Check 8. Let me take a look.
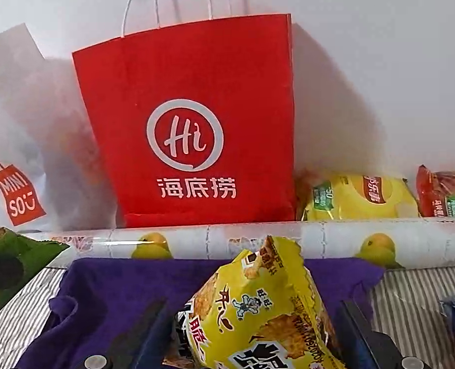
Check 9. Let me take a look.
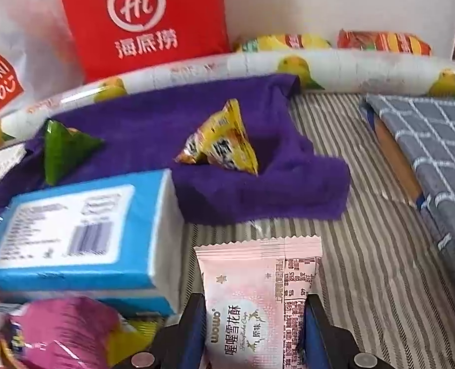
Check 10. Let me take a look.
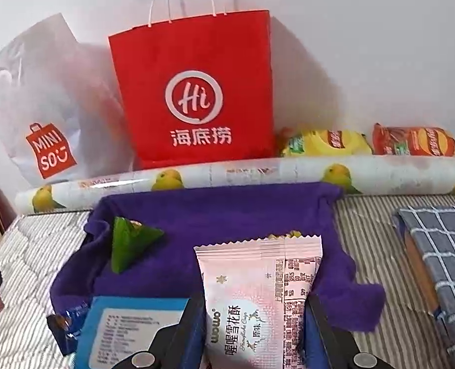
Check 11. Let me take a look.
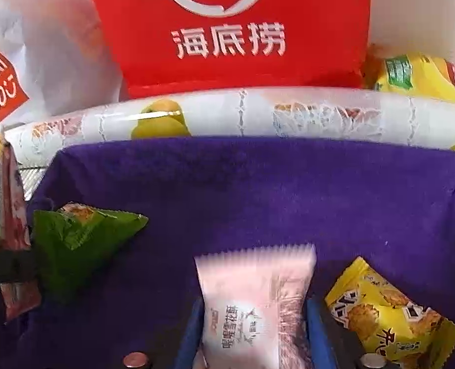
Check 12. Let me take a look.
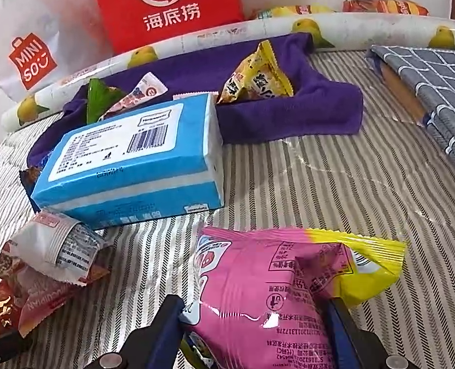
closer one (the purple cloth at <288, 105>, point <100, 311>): Point <100, 311>
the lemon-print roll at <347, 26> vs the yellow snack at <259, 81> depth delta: 0.080 m
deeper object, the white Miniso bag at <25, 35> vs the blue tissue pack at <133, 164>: The white Miniso bag
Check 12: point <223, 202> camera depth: 0.231 m
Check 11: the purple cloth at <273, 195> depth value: 0.216 m
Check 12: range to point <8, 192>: 0.346 m
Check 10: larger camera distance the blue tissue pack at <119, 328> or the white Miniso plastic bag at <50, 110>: The white Miniso plastic bag
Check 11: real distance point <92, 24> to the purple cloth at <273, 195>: 0.261 m
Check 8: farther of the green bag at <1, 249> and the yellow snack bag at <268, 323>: The green bag
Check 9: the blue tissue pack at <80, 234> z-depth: 0.179 m
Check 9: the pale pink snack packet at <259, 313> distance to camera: 0.102 m
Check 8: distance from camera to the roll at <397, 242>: 0.283 m
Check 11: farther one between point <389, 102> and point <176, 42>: Point <176, 42>
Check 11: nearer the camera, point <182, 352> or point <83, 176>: Point <182, 352>
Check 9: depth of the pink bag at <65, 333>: 0.129 m
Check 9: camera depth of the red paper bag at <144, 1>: 0.358 m
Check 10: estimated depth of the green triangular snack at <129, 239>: 0.362 m
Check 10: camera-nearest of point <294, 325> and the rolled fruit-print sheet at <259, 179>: Point <294, 325>
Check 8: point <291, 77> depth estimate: 0.272 m
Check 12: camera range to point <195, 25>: 0.452 m
